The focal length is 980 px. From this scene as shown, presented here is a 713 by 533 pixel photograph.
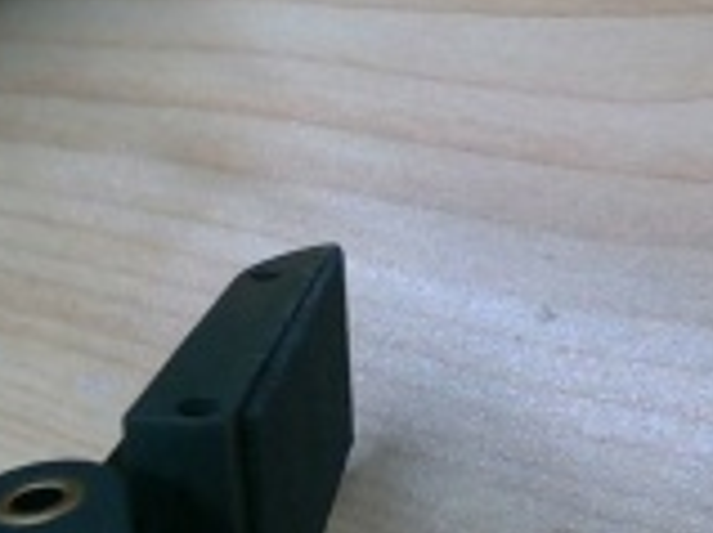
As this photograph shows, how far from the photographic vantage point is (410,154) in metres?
0.134

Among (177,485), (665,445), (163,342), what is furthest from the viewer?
(163,342)

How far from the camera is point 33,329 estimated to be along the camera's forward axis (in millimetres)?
131

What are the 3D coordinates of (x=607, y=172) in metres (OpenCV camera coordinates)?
(0.033, -0.013, 0.127)

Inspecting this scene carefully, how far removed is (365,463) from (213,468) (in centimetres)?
4.6

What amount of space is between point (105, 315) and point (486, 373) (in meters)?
0.049

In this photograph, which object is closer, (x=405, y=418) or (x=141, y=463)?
(x=141, y=463)

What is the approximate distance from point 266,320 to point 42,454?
0.052 metres

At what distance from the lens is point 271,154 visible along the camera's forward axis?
13.8 cm

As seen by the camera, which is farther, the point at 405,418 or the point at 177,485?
the point at 405,418

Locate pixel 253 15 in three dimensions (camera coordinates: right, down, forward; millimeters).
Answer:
(-15, -38, 153)

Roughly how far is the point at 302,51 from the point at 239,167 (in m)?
0.022

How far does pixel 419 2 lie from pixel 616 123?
3.7cm

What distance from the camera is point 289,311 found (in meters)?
0.085

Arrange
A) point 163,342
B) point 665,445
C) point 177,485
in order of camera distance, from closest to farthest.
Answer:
point 177,485 < point 665,445 < point 163,342

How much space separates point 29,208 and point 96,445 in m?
0.038

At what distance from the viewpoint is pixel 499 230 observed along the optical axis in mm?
125

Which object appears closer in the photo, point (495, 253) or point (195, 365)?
point (195, 365)

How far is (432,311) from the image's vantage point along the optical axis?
121mm

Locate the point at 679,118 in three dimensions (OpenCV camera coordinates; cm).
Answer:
(4.4, -2.0, 12.8)

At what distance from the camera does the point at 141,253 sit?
13.4 centimetres

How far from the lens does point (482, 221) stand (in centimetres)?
12.6

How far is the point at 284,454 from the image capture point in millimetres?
77
